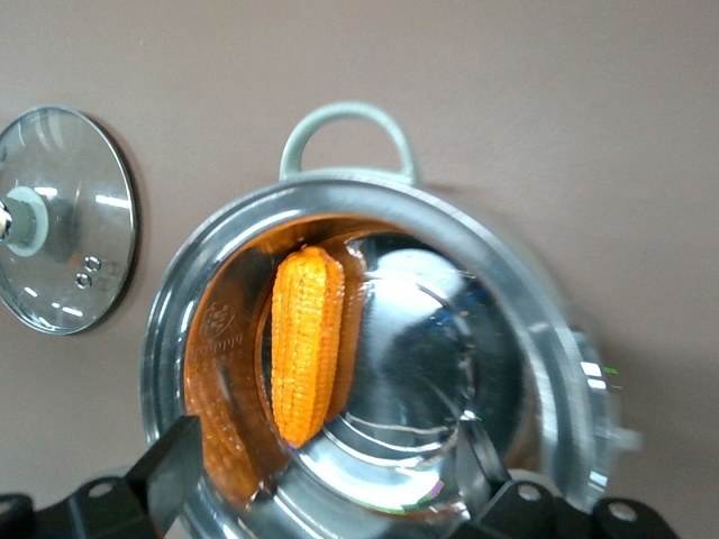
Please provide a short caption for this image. Corn inside a shiny metal pot
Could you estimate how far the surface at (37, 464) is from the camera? 500 mm
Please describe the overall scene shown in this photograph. A shiny metal pot with a pale green handle rests on a plain brownish surface, and a yellow-orange ear of corn lies inside it. A round transparent lid with a pale green knob base sits to the left of the pot. Two dark gripper fingers are visible along the bottom edge of the image.
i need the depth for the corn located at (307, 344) 270 mm
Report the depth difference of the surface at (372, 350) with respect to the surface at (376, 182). 114 mm
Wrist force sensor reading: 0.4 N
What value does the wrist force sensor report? The wrist force sensor reports 0.4 N.
